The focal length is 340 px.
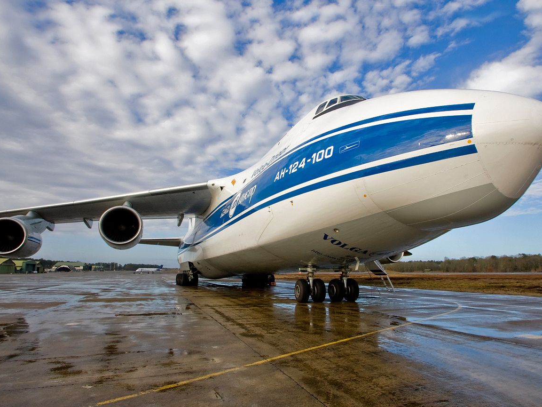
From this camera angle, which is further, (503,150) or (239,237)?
(239,237)

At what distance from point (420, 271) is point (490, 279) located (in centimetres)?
3517

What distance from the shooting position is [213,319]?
19.0ft

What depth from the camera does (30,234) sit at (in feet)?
35.7

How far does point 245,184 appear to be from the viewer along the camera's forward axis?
9559mm

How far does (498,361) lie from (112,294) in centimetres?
1108

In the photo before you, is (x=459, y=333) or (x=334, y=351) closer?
(x=334, y=351)

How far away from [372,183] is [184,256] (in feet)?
40.7

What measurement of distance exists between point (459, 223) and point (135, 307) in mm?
6531

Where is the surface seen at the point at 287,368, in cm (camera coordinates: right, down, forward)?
(15, 146, 300)

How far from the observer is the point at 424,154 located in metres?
4.51

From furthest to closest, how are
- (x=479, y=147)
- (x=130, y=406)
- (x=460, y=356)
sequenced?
(x=479, y=147) → (x=460, y=356) → (x=130, y=406)

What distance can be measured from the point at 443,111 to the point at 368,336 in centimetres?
313

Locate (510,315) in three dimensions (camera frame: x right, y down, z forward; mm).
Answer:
(4841, 2255, 6808)

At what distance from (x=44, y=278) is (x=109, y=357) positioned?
2951 centimetres

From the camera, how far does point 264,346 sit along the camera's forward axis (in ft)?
12.5

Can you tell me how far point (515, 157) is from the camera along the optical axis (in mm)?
4062

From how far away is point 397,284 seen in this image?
19.3 meters

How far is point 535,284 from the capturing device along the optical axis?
1871 centimetres

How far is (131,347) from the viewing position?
148 inches

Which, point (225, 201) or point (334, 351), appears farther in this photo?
point (225, 201)

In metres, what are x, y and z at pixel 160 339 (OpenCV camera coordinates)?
(-1.34, 1.65, 4.16)

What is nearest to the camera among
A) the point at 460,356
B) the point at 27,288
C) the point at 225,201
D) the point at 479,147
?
the point at 460,356
